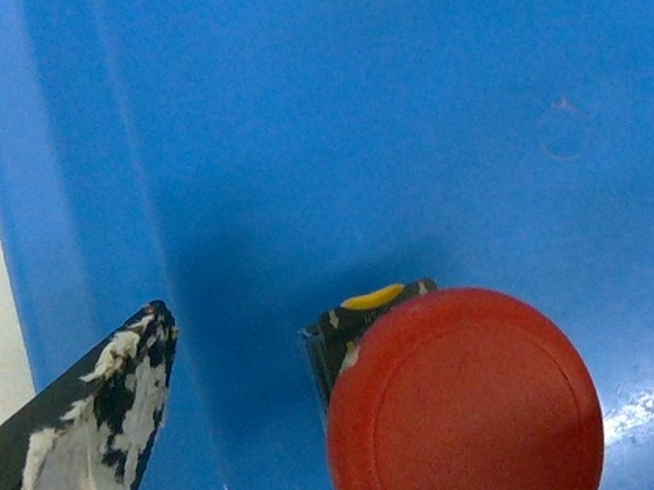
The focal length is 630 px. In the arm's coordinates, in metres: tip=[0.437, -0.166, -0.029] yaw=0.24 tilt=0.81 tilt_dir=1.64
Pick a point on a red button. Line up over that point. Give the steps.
Red button: pixel (465, 415)
Where the gripper would land: (440, 323)
Gap right in the picture ≈ 0.000 m
Gap up in the picture ≈ -0.013 m
Picture right, in the arm's axes = (cos(yaw), sin(yaw)) = (cos(0.24), sin(0.24)) = (0.971, 0.238)
Picture up, in the arm's axes = (-sin(yaw), cos(yaw)) = (-0.238, 0.971)
Move = gap right × picture right + gap up × picture up = 0.000 × (0.971, 0.238) + (-0.013) × (-0.238, 0.971) = (0.003, -0.013) m
Target = tip + move = (0.437, -0.166) + (0.003, -0.013) = (0.440, -0.179) m
Length of the move = √(0.003² + (-0.013)²) = 0.013 m
Already lined up (within 0.02 m)? 0.013 < 0.02, so yes
